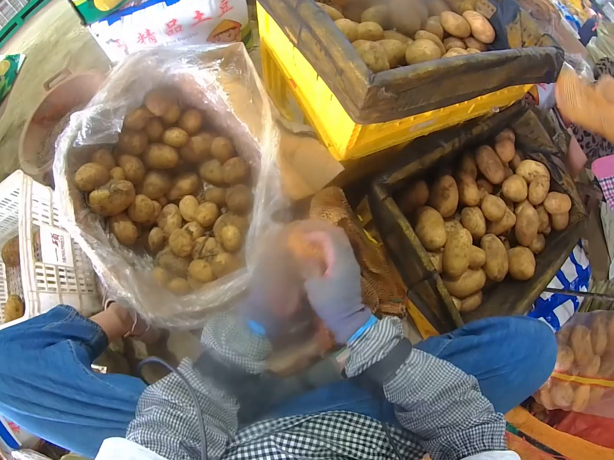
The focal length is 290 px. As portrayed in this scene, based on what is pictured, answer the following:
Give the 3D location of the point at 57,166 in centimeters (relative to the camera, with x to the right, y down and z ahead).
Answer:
(-51.4, -14.3, 42.8)

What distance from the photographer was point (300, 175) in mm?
518

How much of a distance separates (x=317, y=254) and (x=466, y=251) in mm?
393

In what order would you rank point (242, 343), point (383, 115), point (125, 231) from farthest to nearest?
point (125, 231), point (383, 115), point (242, 343)

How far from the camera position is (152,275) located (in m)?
0.59

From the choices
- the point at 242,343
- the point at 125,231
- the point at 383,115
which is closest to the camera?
the point at 242,343

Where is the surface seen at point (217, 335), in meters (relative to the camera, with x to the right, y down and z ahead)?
(-0.103, 0.122, 0.310)

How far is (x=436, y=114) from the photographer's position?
51.3cm

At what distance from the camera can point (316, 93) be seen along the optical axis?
507 millimetres

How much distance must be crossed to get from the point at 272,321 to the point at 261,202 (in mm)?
189

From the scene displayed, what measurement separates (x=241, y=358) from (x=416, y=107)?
0.42 meters

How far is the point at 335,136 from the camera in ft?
1.63

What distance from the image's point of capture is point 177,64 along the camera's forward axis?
0.49 m

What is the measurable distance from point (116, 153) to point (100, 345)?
1.515ft

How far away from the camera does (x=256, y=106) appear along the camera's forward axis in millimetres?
514

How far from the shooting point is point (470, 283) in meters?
0.60

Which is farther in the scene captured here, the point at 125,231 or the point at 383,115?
the point at 125,231

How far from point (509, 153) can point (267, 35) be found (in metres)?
0.69

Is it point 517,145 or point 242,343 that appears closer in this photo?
point 242,343

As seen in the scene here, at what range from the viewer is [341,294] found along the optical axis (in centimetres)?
34.4

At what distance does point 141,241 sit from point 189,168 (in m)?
0.22

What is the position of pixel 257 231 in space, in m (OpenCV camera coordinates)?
(-0.076, 0.002, 0.438)

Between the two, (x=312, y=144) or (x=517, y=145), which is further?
(x=517, y=145)
